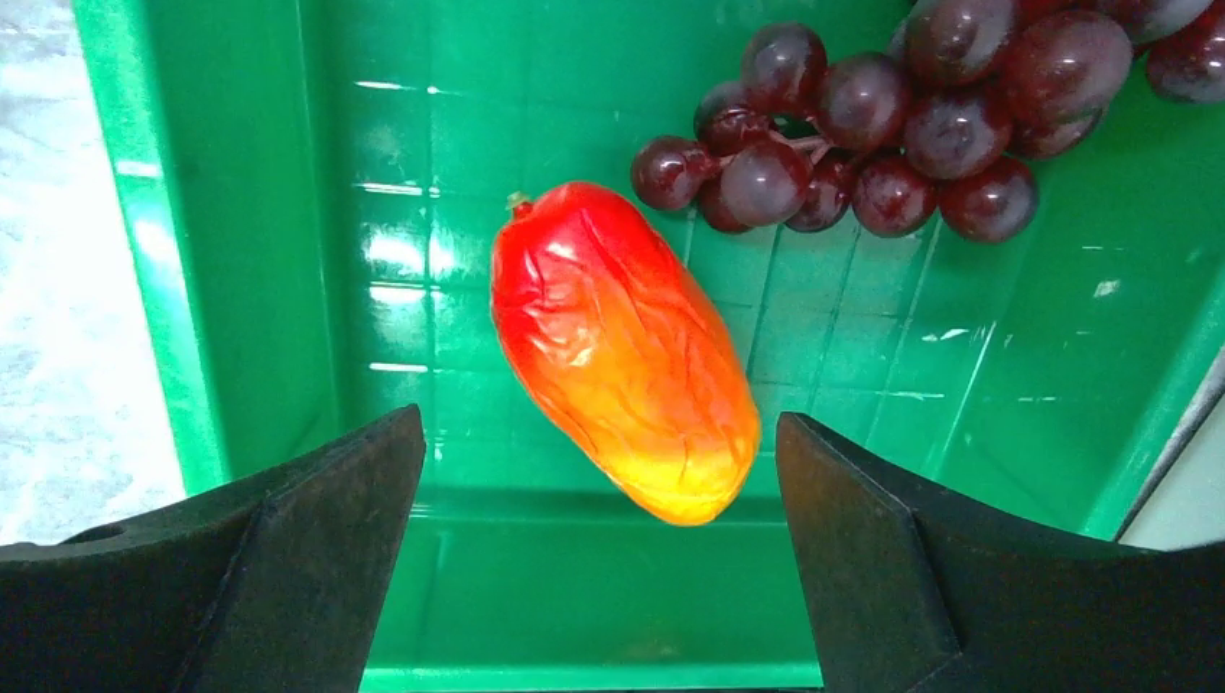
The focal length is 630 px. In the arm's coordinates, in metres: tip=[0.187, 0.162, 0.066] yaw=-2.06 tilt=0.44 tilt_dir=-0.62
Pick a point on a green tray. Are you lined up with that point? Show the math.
Green tray: at (330, 129)
Spot straight below the gripper: (599, 408)
Offset right in the image: about -0.069 m
Offset up in the image: about 0.063 m
Image right, in the arm's axes = (cos(yaw), sin(yaw)) = (cos(-2.06), sin(-2.06)) = (-0.470, -0.883)
Image up, in the arm's axes = (-sin(yaw), cos(yaw)) = (0.883, -0.470)
Move = offset right * image right + offset up * image up = -0.069 * (-0.470, -0.883) + 0.063 * (0.883, -0.470) = (0.088, 0.031) m
Target = tip + move = (0.187, 0.162) + (0.088, 0.031) = (0.275, 0.193) m
Distance to move = sqrt(0.088^2 + 0.031^2) = 0.093 m
Lined up (within 0.02 m)? 0.093 >= 0.02, so no
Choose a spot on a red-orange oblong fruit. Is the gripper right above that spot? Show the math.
Red-orange oblong fruit: at (614, 340)
Spot straight below the gripper: (599, 408)
Offset right in the image: about 0.004 m
Offset up in the image: about 0.018 m
Image right, in the arm's axes = (cos(yaw), sin(yaw)) = (cos(-2.06), sin(-2.06)) = (-0.470, -0.883)
Image up, in the arm's axes = (-sin(yaw), cos(yaw)) = (0.883, -0.470)
Move = offset right * image right + offset up * image up = 0.004 * (-0.470, -0.883) + 0.018 * (0.883, -0.470) = (0.014, -0.012) m
Target = tip + move = (0.187, 0.162) + (0.014, -0.012) = (0.201, 0.150) m
Distance to move = sqrt(0.014^2 + (-0.012)^2) = 0.018 m
Lined up (within 0.02 m)? 0.018 < 0.02, so yes
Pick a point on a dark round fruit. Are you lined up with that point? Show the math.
Dark round fruit: at (988, 201)
Spot straight below the gripper: (599, 408)
Offset right in the image: about 0.089 m
Offset up in the image: about 0.050 m
Image right, in the arm's axes = (cos(yaw), sin(yaw)) = (cos(-2.06), sin(-2.06)) = (-0.470, -0.883)
Image up, in the arm's axes = (-sin(yaw), cos(yaw)) = (0.883, -0.470)
Move = offset right * image right + offset up * image up = 0.089 * (-0.470, -0.883) + 0.050 * (0.883, -0.470) = (0.002, -0.102) m
Target = tip + move = (0.187, 0.162) + (0.002, -0.102) = (0.189, 0.060) m
Distance to move = sqrt(0.002^2 + (-0.102)^2) = 0.102 m
Lined up (within 0.02 m)? 0.102 >= 0.02, so no
